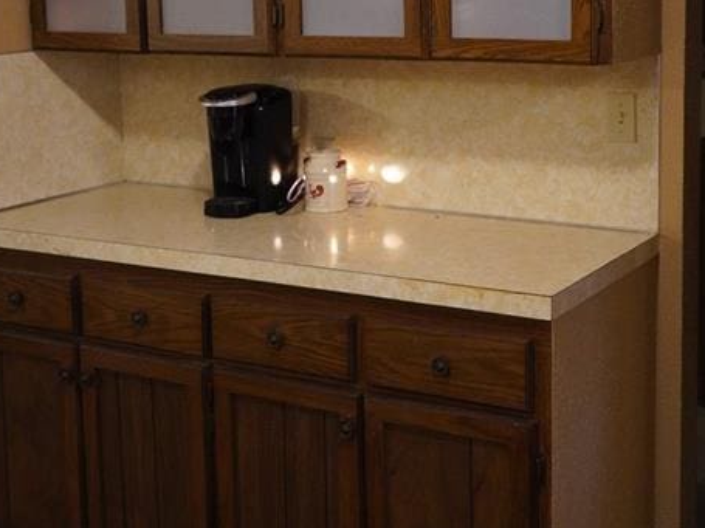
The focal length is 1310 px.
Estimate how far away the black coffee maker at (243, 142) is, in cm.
320.5
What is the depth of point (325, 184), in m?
3.180
